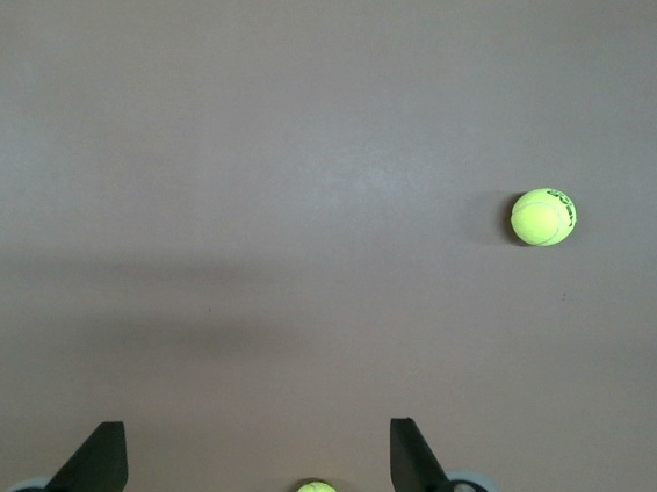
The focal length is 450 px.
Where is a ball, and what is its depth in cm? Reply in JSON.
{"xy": [544, 215], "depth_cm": 49.6}
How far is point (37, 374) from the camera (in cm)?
57.4
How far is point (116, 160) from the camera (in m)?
0.539
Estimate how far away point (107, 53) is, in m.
0.523
